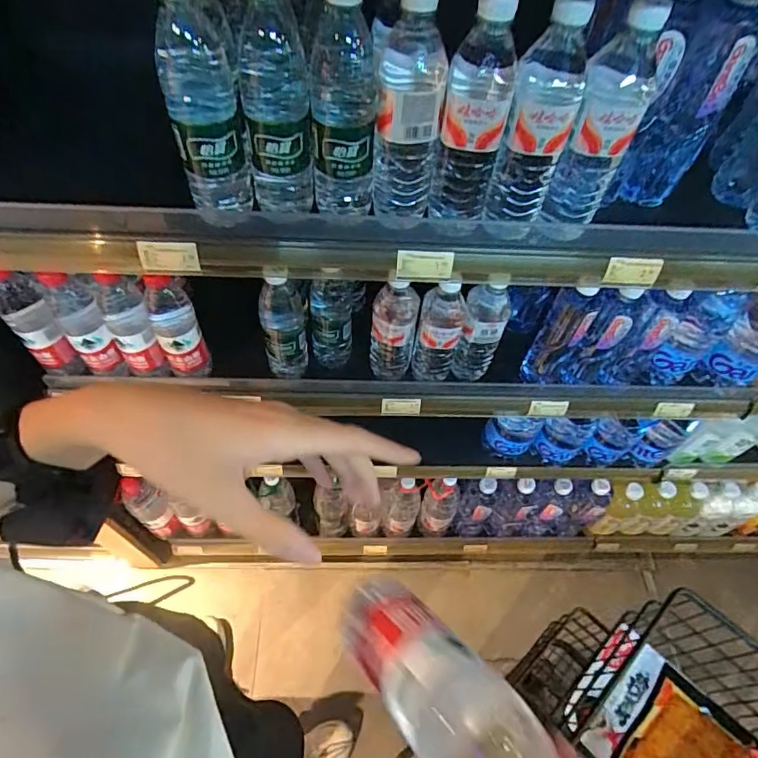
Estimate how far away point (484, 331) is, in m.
0.75
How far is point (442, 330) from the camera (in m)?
0.73
